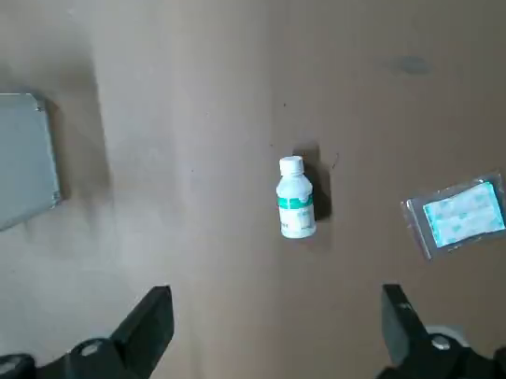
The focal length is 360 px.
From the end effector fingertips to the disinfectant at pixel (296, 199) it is 288 mm.
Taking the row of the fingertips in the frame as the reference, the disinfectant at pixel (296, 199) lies above it.
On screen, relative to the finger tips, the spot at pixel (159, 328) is lower.
